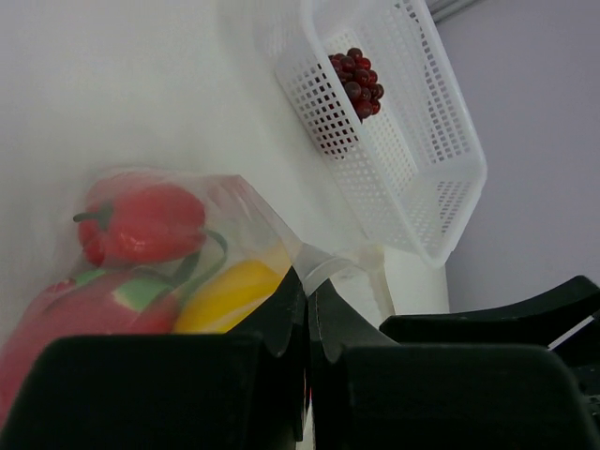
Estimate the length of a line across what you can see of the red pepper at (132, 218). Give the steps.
Physical span ≈ 9.9 cm
Edges: (79, 222), (204, 214)
Span in pixels = √((204 - 79)² + (222 - 214)²) = 125 px
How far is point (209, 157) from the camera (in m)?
0.379
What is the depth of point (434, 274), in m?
0.650
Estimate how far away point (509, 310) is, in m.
0.215
